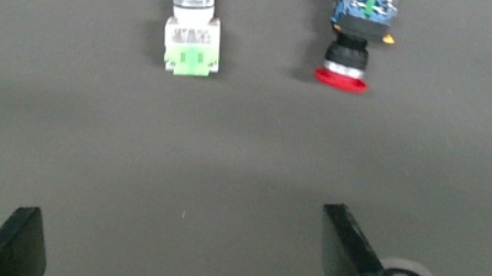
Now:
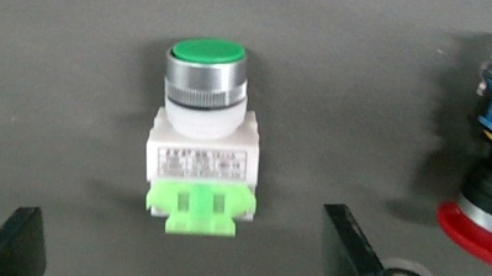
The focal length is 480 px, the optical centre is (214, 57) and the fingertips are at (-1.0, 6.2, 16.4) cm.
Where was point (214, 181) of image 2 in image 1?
[198, 45]
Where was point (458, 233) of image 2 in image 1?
[322, 75]
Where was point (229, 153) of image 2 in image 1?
[205, 30]
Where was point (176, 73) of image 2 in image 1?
out of view
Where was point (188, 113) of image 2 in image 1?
[185, 11]
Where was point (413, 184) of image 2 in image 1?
[302, 57]
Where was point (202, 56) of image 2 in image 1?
out of view
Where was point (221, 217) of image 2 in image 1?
[201, 65]
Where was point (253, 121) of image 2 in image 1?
[217, 20]
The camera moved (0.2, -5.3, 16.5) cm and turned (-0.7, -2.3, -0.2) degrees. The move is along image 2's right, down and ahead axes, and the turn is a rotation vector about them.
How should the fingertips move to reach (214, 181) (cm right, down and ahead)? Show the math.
Same point in image 1: (198, 45)
Lens distortion: small
Without the rotation = (198, 45) rotated by (0.7, 2.3, 0.2) degrees = (217, 39)
Parallax in y = 39 - 181 = -142 px
Pixels from centre = 39 - 57 = -18 px
Depth = (focal length * move down - pixels from centre * move ahead) / parallax = (480 * (-5.3) - (-18) * 16.5) / (-142) = (-2544 - (-297)) / (-142) = -2247 / (-142) = 15.8 cm
Right of the camera = (x - centre x) * depth / focal length = (214 - 214) * 15.8 / 480 = 0.0 cm
Down from the camera = (y - centre y) * depth / focal length = (181 - 57) * 15.8 / 480 = 4.1 cm
Offset = (right, down, depth) - fingertips = (0.0, 4.1, 15.8) - (-1.0, 6.2, 16.4) = (1.0, -2.1, -0.6) cm
If I closed now, would that point be between the fingertips? no
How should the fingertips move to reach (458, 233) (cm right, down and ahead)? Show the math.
Same point in image 1: (322, 75)
Lens distortion: small
Without the rotation = (322, 75) rotated by (0.7, 2.3, 0.2) degrees = (342, 70)
Parallax in y = 70 - 233 = -163 px
Pixels from centre = 70 - 57 = 13 px
Depth = (focal length * move down - pixels from centre * move ahead) / parallax = (480 * (-5.3) - 13 * 16.5) / (-163) = (-2544 - 214.5) / (-163) = -2758.5 / (-163) = 16.9 cm
Right of the camera ~ 8.7 cm
Down from the camera ~ 6.3 cm
Offset = (right, down, depth) - fingertips = (8.7, 6.3, 16.9) - (-1.0, 6.2, 16.4) = (9.7, 0.1, 0.5) cm
If I closed now, would that point be between the fingertips? no
